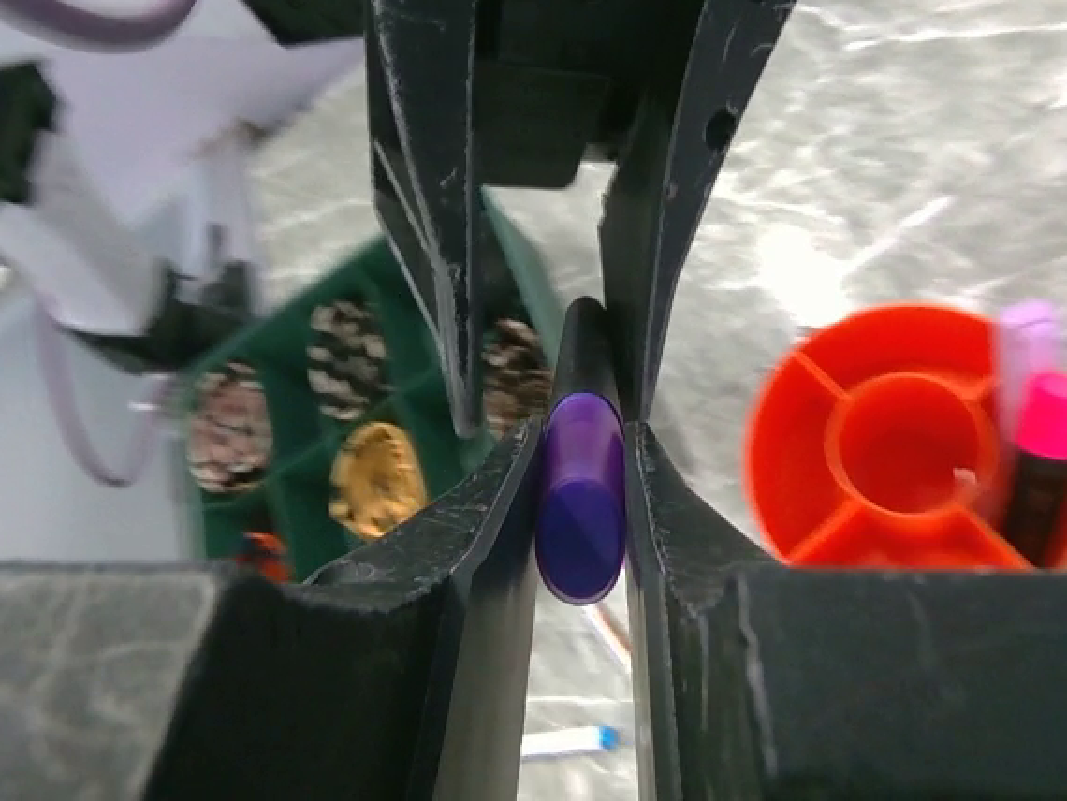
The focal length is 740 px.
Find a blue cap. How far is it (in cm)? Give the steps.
Location: (588, 511)
Endpoints: (541, 498), (624, 498)
Size in the image = 624 - 541 = 83 px
Real size ≈ 1.1 cm
Distance from the camera = focal length * real size / size in the image = 740 * 1.1 / 83 = 9.8 cm
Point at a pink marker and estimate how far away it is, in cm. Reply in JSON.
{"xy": [1064, 407], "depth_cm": 29.0}
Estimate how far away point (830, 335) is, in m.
0.37
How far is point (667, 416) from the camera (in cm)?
48.7
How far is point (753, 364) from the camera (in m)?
0.47
